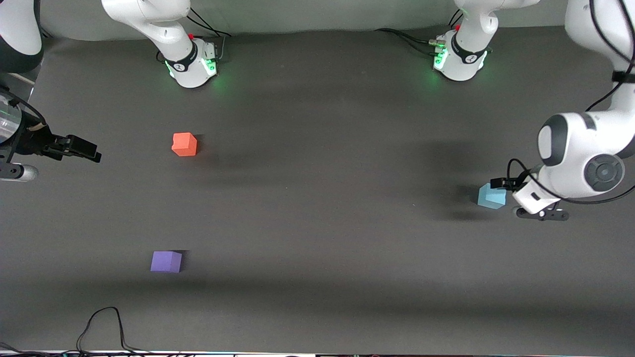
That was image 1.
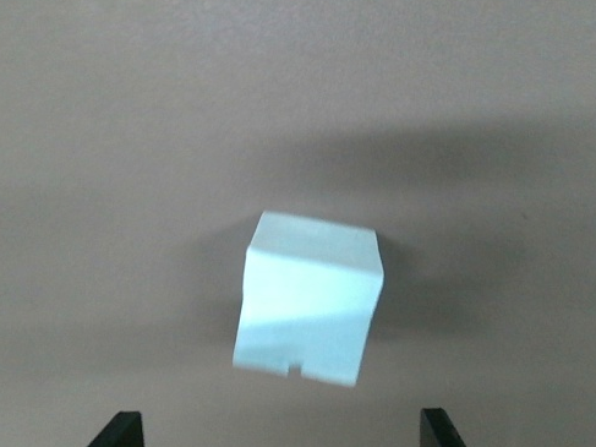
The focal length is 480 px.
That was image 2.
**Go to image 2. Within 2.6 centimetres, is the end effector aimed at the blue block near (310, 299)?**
No

